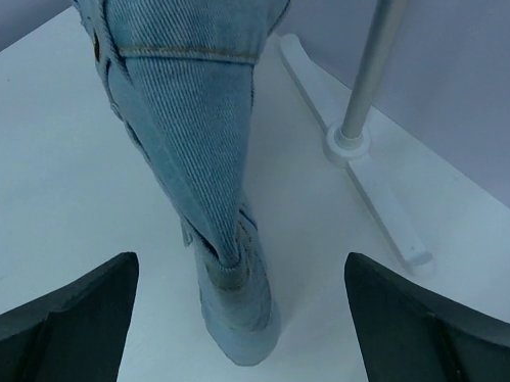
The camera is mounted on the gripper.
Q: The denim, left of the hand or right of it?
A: Left
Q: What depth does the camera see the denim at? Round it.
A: 0.12 m
